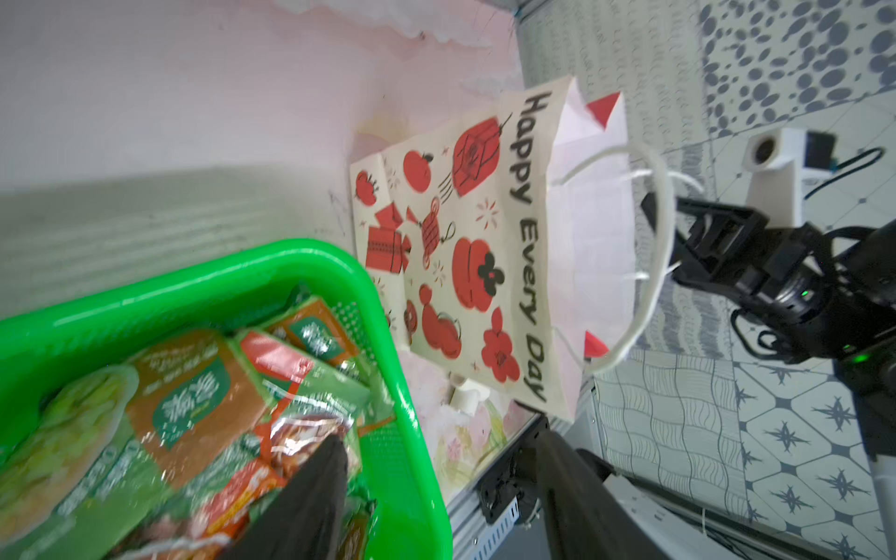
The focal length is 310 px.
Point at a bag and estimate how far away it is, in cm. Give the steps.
Position in the image: (496, 257)
Edges: (484, 109), (510, 395)
Span in the image = √((510 - 484)² + (395 - 109)²) = 287 px
Real span ≈ 18.6 cm
Depth = focal length × real span / span in the image = 310 × 18.6 / 287 = 20.1 cm
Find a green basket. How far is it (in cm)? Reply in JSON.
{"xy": [82, 329], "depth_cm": 17.6}
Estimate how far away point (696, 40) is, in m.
0.478
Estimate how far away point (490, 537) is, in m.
0.504
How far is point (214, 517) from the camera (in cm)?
22.5
